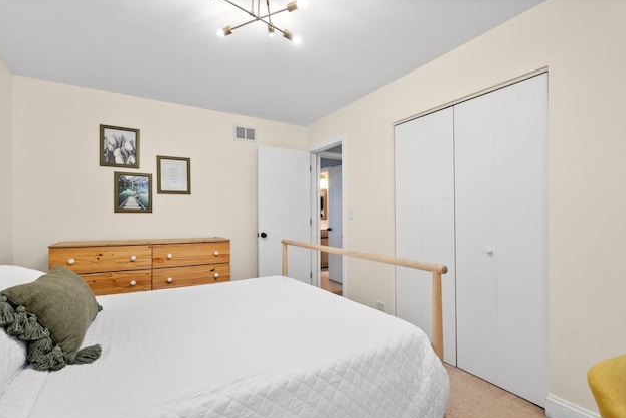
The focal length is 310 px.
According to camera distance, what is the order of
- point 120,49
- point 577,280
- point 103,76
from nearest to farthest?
point 577,280
point 120,49
point 103,76

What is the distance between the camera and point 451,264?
2.37 m

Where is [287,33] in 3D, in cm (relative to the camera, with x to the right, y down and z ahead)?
(-15, -102, 180)

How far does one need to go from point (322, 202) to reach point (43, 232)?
488cm

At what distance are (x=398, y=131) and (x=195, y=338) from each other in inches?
93.6

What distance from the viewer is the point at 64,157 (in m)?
2.91

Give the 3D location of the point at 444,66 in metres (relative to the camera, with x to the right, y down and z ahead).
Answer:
(1.03, -1.11, 2.40)

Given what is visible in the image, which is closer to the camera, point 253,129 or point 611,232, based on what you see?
point 611,232

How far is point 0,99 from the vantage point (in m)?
2.49

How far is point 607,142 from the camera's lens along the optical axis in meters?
1.55

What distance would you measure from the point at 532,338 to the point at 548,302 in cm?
26

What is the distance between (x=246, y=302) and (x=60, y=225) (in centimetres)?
228

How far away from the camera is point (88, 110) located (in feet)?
9.86

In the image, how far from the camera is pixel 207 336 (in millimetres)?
1323

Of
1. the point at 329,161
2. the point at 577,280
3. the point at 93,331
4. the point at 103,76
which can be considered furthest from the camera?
the point at 329,161

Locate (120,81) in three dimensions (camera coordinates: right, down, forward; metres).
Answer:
(-1.79, -1.18, 2.84)

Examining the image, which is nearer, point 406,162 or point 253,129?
point 406,162

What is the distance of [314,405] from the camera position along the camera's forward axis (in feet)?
3.42

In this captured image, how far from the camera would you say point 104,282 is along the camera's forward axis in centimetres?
265

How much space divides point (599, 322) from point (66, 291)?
2.56 meters

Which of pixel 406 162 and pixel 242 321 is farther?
pixel 406 162

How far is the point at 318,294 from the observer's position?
6.50 feet

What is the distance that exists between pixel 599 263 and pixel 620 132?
0.66 meters
